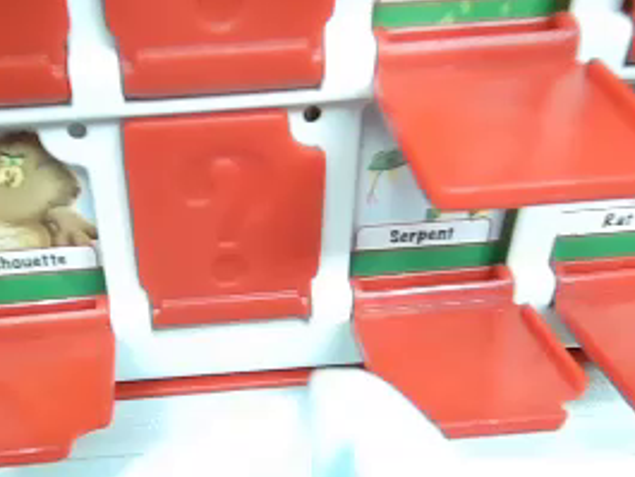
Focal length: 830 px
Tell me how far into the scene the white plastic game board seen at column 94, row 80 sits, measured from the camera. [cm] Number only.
10.3
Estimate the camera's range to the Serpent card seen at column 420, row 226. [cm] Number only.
13.7
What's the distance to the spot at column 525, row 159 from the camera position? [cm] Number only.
9.1
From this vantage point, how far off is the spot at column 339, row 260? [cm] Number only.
13.0
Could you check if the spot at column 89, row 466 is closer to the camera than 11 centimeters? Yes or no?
No
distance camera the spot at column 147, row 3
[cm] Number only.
9.9
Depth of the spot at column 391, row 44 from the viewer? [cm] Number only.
10.9
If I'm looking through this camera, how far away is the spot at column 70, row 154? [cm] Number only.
11.2
